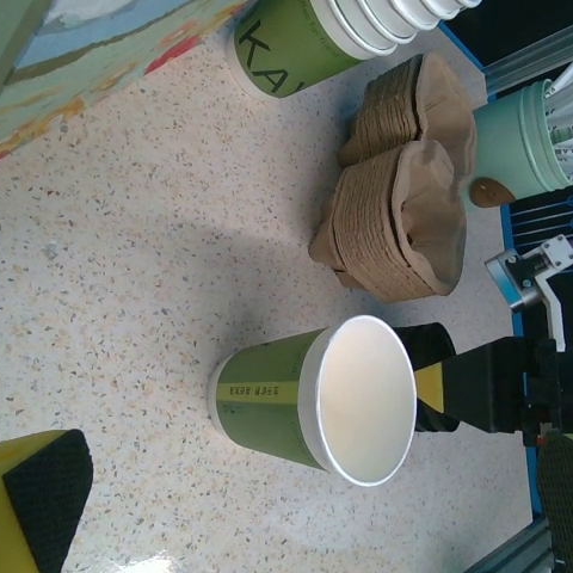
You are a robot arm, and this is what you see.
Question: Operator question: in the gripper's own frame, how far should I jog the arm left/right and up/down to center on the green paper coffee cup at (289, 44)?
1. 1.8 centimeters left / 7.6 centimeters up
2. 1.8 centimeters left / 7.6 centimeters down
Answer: 1.

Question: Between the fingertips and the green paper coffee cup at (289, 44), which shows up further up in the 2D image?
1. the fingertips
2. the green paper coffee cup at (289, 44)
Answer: 2.

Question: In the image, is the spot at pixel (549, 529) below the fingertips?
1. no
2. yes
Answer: 2.

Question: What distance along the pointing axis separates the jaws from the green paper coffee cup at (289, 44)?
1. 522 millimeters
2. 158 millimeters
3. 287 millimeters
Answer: 3.

